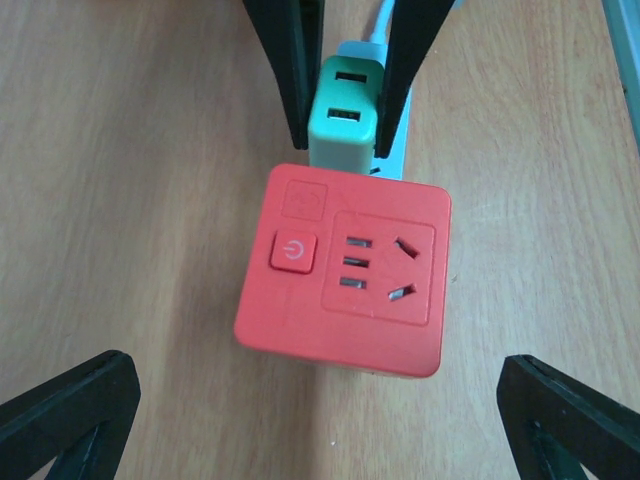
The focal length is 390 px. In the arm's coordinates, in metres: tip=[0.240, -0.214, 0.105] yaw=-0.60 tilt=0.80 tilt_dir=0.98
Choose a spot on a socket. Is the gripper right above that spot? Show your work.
Socket: pixel (345, 282)
Where the gripper would land: (321, 376)
Error right in the image ≈ 0.007 m
Error up in the image ≈ 0.027 m
Image right, in the arm's axes = (cos(yaw), sin(yaw)) = (cos(-0.60), sin(-0.60)) = (0.825, -0.565)
Image up, in the arm's axes = (-sin(yaw), cos(yaw)) = (0.565, 0.825)
Move = error right · image right + error up · image up = 0.007 · (0.825, -0.565) + 0.027 · (0.565, 0.825) = (0.021, 0.018) m
New position = tip + move = (0.240, -0.214) + (0.021, 0.018) = (0.261, -0.196) m
Distance to move = √(0.021² + 0.018²) = 0.028 m
Lined up (within 0.02 m)? 0.028 ≥ 0.02, so no
